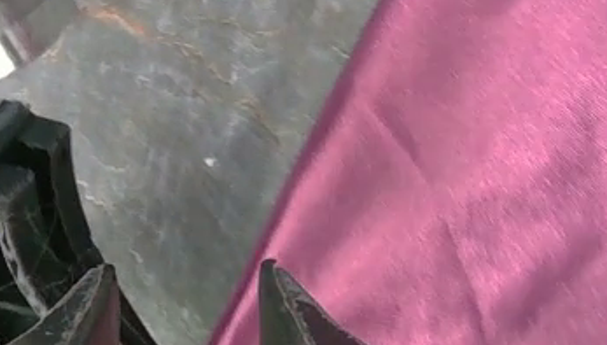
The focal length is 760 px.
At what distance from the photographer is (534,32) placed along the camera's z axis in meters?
0.177

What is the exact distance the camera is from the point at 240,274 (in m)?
0.260

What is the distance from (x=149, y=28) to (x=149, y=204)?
0.076 meters

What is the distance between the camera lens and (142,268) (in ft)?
1.026

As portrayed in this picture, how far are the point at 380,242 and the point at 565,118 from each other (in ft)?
0.193

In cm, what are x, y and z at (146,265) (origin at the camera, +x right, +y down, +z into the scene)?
(-6.7, 3.9, 31.1)

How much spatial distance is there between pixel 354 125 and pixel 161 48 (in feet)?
0.417

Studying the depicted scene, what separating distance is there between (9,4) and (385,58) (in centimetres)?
10.0

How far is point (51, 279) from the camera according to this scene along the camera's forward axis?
214mm

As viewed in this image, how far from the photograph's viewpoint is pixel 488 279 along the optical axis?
18.1 cm

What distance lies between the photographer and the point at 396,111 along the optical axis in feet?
0.676

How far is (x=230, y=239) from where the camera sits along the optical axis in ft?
0.877

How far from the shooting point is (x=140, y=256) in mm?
315

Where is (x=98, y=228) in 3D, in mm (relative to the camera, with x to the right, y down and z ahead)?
(-97, 27, 349)

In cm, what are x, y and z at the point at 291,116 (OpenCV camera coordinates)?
(-0.5, -1.8, 24.7)

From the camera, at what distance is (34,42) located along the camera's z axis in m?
0.167

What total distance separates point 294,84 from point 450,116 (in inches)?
2.70
